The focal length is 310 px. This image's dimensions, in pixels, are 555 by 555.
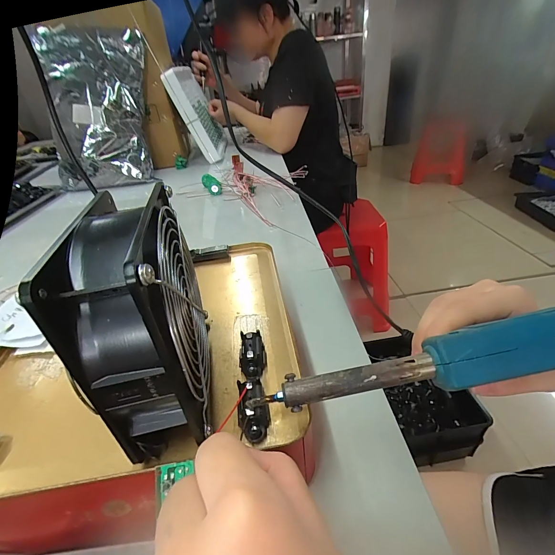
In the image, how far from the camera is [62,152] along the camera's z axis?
0.81 metres

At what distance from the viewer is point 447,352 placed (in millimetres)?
160

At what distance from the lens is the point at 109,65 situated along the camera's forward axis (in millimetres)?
733

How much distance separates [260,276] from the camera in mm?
313

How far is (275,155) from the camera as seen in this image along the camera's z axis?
92.7 cm

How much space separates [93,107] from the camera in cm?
75.7

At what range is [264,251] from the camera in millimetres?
350

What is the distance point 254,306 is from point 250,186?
0.46 m

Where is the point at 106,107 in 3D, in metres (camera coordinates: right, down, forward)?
(-0.414, -0.409, 0.752)

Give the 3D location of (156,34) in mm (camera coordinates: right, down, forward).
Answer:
(-339, -680, 870)

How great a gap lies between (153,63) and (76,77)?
18.5 centimetres

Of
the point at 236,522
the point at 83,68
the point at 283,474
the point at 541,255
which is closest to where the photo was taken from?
the point at 236,522

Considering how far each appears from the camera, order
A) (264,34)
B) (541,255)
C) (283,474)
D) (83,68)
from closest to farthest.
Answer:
(283,474), (83,68), (264,34), (541,255)

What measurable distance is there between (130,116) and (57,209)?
294 mm

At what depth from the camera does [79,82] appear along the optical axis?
751 mm

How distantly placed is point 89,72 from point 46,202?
329mm

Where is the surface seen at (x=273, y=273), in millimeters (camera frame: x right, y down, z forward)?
(-4, -4, 316)

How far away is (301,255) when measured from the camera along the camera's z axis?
438mm

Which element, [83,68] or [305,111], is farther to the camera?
[305,111]

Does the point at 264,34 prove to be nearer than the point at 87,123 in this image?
No

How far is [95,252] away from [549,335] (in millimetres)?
218

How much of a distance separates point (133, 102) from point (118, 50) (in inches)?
4.52
